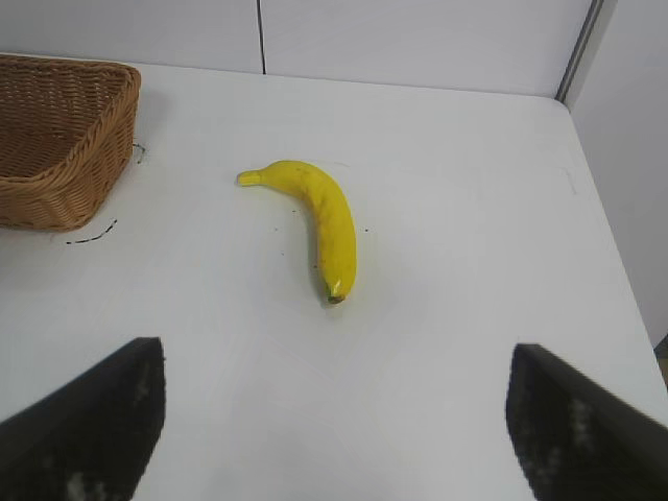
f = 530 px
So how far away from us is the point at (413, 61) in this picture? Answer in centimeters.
69.0 cm
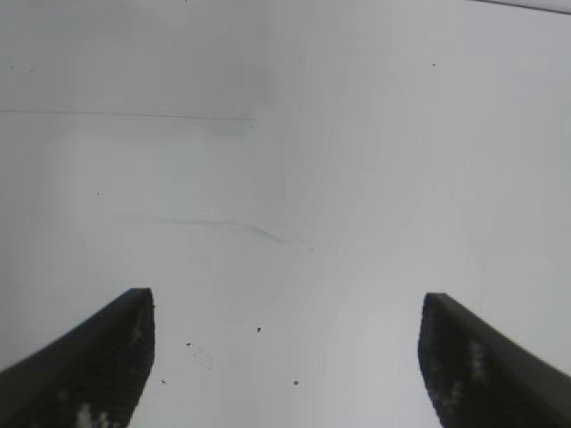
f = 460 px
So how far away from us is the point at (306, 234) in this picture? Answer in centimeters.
30.4 cm
